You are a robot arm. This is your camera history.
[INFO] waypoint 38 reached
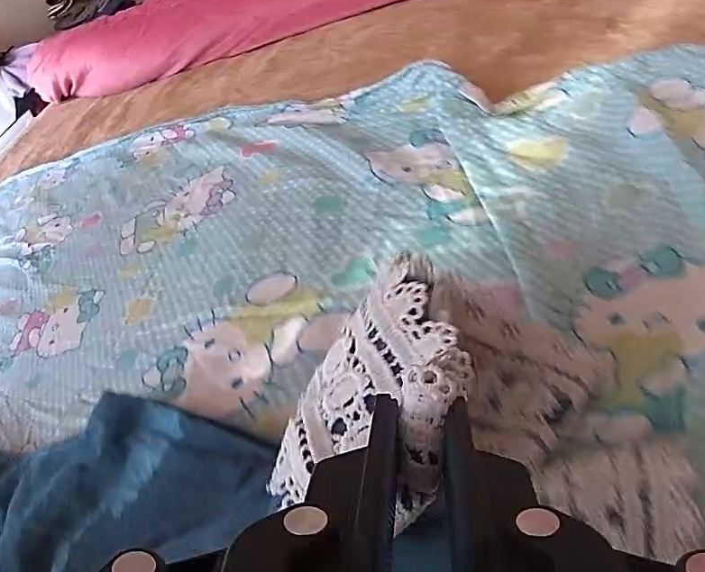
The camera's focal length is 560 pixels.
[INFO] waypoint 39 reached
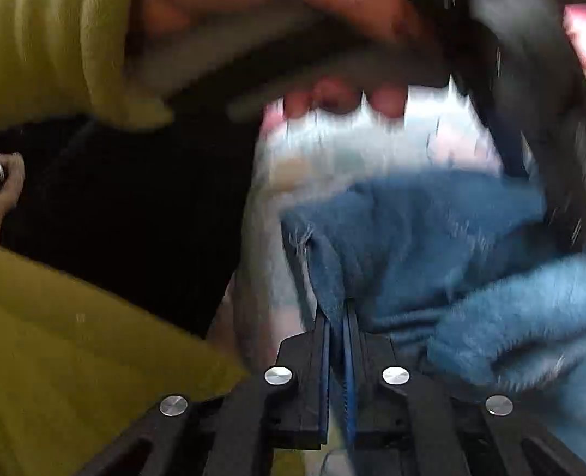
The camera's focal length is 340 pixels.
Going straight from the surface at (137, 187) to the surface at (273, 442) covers 7 inches.
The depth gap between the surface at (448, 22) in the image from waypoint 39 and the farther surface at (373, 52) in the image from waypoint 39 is 1 inch.
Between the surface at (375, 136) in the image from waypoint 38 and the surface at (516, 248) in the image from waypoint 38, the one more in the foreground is the surface at (516, 248) in the image from waypoint 38.
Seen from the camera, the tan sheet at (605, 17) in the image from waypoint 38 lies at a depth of 18 inches.
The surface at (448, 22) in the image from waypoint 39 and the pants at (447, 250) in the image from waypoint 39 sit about 4 inches from each other.
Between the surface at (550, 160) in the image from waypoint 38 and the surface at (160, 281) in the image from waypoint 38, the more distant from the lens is the surface at (160, 281) in the image from waypoint 38.
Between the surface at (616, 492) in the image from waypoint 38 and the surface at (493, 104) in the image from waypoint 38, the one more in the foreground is the surface at (616, 492) in the image from waypoint 38.
